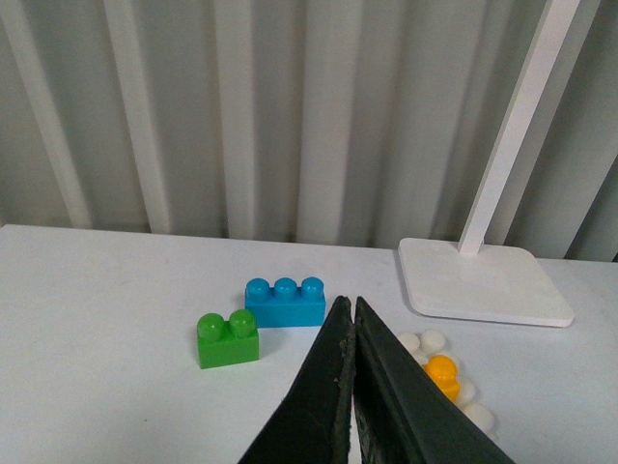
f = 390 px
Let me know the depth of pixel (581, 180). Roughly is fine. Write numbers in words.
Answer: Sixty centimetres.
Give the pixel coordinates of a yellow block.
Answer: (442, 373)
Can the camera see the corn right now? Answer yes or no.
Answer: No.
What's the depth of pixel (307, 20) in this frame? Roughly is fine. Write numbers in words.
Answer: Fifty-two centimetres.
